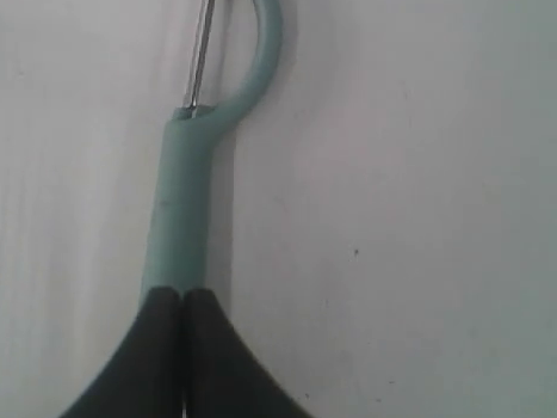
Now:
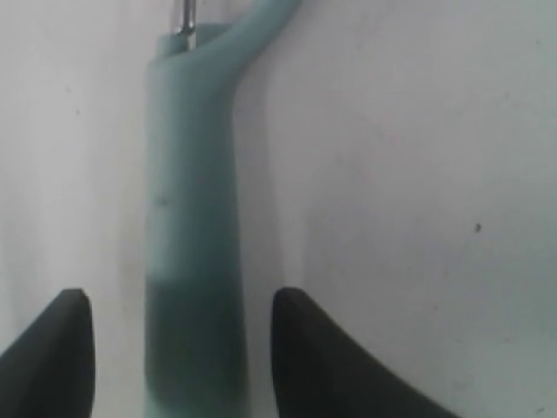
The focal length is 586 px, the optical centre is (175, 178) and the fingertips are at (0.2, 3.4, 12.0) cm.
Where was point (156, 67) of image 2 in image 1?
[172, 124]
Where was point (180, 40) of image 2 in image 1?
[188, 112]
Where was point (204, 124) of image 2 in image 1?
[196, 162]
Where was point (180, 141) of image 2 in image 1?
[181, 170]
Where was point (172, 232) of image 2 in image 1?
[166, 223]
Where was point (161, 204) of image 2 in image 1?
[165, 205]
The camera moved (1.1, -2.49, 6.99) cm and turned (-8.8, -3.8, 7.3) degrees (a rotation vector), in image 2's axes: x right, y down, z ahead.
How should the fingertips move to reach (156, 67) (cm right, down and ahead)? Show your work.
Same point in image 1: (172, 124)
Lens distortion: small
With the camera's turn undone = (172, 124) rotated by (8.8, 3.8, -7.3) degrees = (198, 30)
Shift in x = 198 - 156 = 42 px
Pixels from centre = 198 - 175 = 23 px
Depth = (focal length * move right - pixels from centre * move ahead) / shift = (586 * 1.1 - 23 * 6.99) / 42 = (644.6 - 160.77) / 42 = 483.83 / 42 = 11.5 cm
Right of the camera = (x - centre x) * depth / focal length = (156 - 175) * 11.5 / 586 = -0.4 cm
Down from the camera = (y - centre y) * depth / focal length = (67 - 178) * 11.5 / 586 = -2.2 cm
From the fingertips = (right, down, depth) - fingertips = (-0.4, -2.2, 11.5) - (0.2, 3.4, 12.0) = (-0.6, -5.6, -0.5) cm
Between the fingers? no
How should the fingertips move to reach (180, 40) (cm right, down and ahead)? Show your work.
Same point in image 1: (188, 112)
Lens distortion: small
With the camera's turn undone = (188, 112) rotated by (8.8, 3.8, -7.3) degrees = (213, 15)
Shift in x = 213 - 180 = 33 px
Pixels from centre = 213 - 175 = 38 px
Depth = (focal length * move right - pixels from centre * move ahead) / shift = (586 * 1.1 - 38 * 6.99) / 33 = (644.6 - 265.62) / 33 = 378.98 / 33 = 11.5 cm
Right of the camera = (x - centre x) * depth / focal length = (180 - 175) * 11.5 / 586 = 0.1 cm
Down from the camera = (y - centre y) * depth / focal length = (40 - 178) * 11.5 / 586 = -2.7 cm
From the fingertips = (right, down, depth) - fingertips = (0.1, -2.7, 11.5) - (0.2, 3.4, 12.0) = (-0.1, -6.1, -0.5) cm
Between the fingers? no
